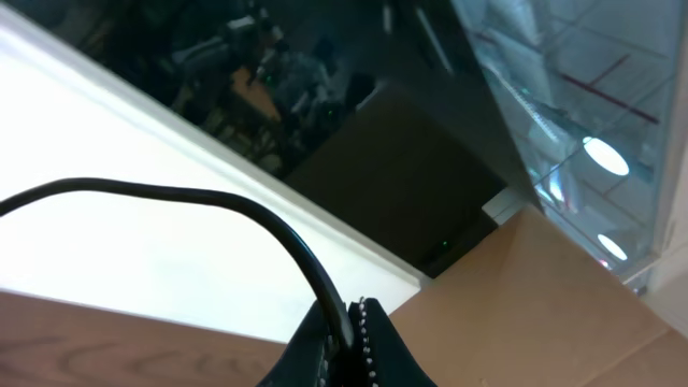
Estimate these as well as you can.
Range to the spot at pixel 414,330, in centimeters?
104.9 centimeters

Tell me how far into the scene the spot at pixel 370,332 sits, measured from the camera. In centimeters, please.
7.3 centimeters

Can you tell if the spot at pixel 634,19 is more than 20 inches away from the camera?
yes

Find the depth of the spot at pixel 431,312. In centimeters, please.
103.8 centimeters

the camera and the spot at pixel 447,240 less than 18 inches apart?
no

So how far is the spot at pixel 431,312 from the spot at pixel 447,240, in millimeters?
231 millimeters

